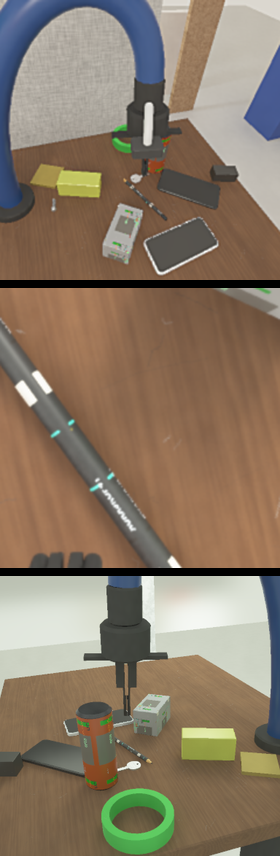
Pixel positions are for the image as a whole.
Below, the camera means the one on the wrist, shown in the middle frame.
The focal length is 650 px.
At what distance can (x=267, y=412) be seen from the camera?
0.188 m

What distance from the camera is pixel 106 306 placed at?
0.186 m

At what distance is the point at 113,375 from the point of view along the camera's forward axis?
188mm

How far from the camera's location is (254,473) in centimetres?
18.9

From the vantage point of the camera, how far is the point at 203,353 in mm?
186
